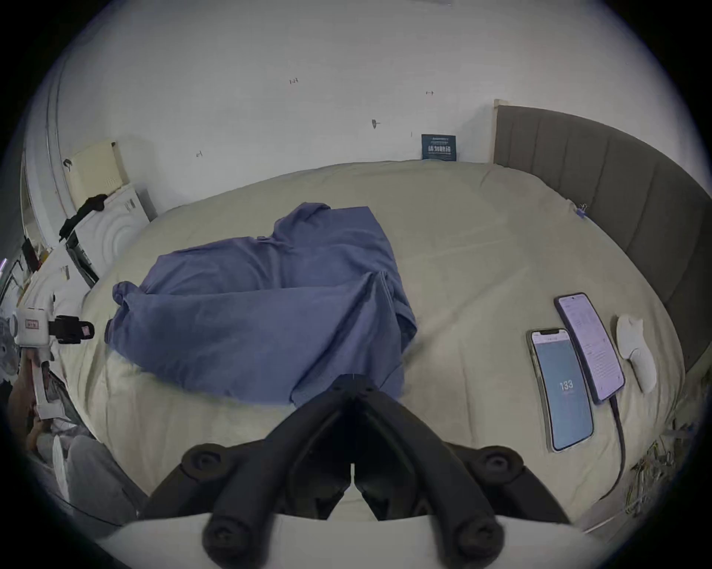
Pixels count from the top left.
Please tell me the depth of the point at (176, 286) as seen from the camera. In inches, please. The depth is 12.6 in.
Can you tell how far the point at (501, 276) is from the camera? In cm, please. Approximately 25.2 cm.
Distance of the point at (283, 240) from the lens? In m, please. Depth: 0.346 m.
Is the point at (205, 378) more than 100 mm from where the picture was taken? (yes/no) yes
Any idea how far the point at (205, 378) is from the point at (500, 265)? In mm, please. Roughly 415 mm in a straight line.
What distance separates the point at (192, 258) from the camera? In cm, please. The point at (192, 258) sits about 37.8 cm away.
